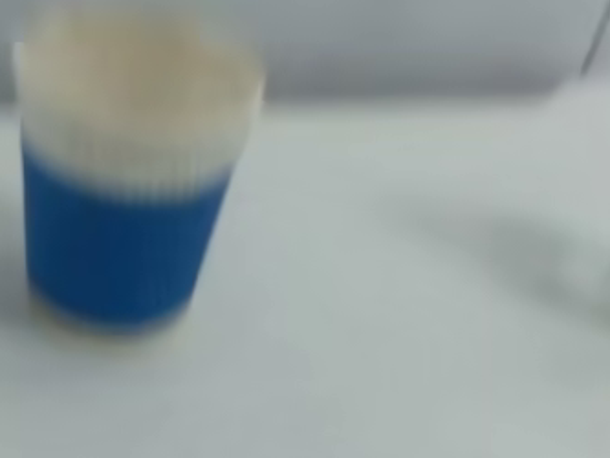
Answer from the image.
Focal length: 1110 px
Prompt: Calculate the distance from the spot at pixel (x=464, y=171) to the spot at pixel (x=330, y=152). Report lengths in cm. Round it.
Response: 7 cm

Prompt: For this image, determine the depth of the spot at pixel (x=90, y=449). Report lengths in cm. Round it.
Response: 34 cm

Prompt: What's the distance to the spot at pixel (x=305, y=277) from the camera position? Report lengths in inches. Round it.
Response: 17 in

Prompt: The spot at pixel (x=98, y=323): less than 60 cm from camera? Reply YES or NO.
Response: YES

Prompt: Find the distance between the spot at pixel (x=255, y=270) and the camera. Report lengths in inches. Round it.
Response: 17 in

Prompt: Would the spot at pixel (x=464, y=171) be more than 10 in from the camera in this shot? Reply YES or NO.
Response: YES

